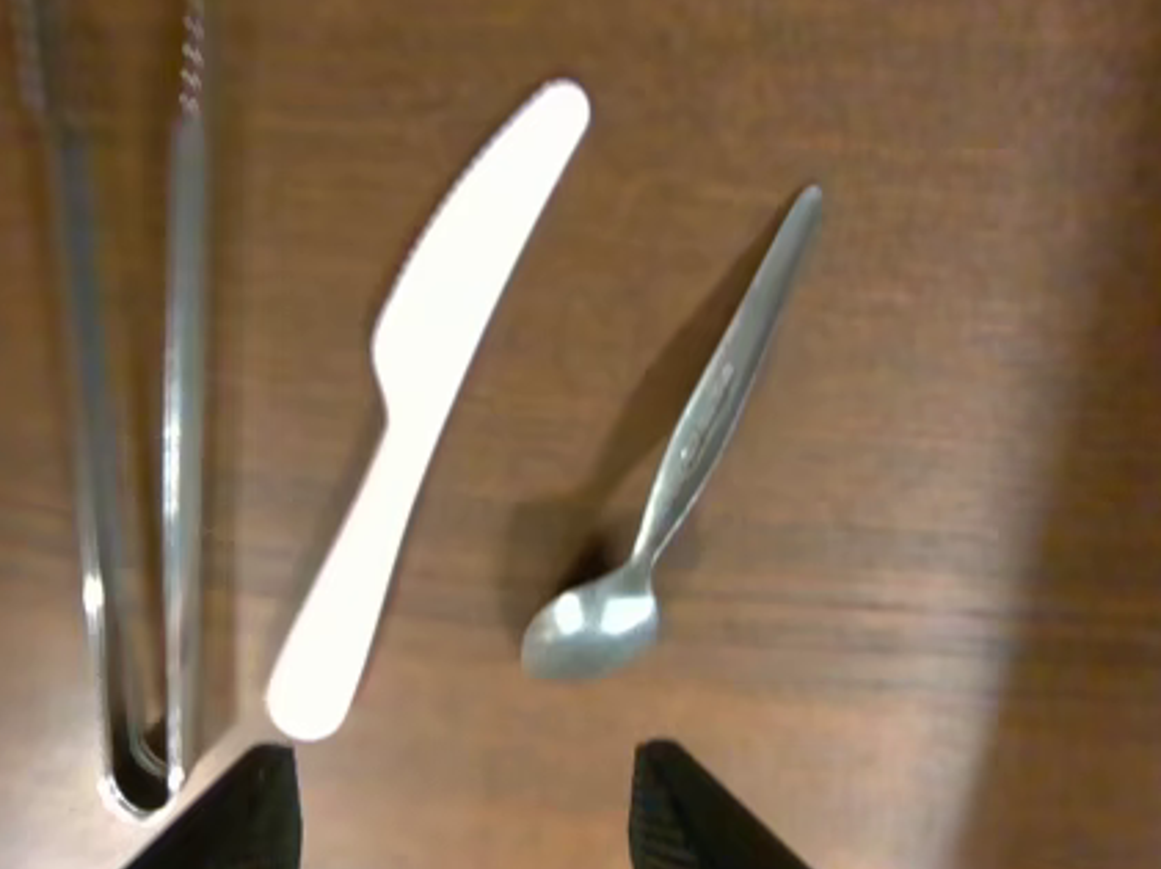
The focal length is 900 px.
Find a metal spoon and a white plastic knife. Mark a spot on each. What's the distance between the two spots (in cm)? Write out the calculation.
Metal spoon: pixel (594, 630), depth ≈ 21.9 cm
White plastic knife: pixel (459, 266), depth ≈ 20.1 cm
Gap across the image ≈ 9.1 cm
Depth gap = 21.9 - 20.1 = 1.8 cm
Total distance = √(gap across the image² + depth gap²) = √(9.1² + 1.8²) = 9.3 cm
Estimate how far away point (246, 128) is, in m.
0.20
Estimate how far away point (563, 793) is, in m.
0.24
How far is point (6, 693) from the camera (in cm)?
26.1
